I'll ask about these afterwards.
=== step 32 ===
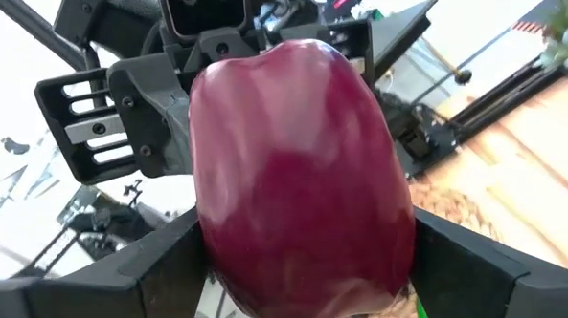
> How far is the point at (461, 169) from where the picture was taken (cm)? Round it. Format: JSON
{"answer_cm": 58}
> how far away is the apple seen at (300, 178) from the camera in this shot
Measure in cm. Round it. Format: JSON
{"answer_cm": 7}
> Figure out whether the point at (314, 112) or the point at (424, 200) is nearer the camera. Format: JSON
{"answer": "point at (314, 112)"}
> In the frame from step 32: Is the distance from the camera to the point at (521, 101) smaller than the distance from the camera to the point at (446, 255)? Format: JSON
{"answer": false}
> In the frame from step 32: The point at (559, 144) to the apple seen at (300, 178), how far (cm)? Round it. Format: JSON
{"answer_cm": 57}
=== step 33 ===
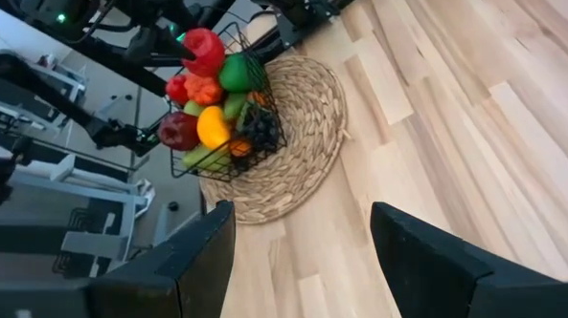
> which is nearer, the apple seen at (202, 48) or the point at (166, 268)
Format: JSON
{"answer": "point at (166, 268)"}
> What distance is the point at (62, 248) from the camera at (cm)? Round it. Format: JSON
{"answer_cm": 128}
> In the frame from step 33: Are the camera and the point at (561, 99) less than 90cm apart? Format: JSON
{"answer": true}
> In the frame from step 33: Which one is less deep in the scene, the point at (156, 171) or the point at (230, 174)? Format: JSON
{"answer": "point at (230, 174)"}
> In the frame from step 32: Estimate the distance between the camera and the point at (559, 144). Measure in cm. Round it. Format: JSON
{"answer_cm": 47}
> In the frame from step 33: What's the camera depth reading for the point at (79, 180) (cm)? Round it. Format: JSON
{"answer_cm": 151}
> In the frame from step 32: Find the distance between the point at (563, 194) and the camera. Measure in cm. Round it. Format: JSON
{"answer_cm": 42}
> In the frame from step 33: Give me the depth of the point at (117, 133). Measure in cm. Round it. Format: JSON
{"answer_cm": 86}
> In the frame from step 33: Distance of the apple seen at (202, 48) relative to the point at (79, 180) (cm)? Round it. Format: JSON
{"answer_cm": 134}
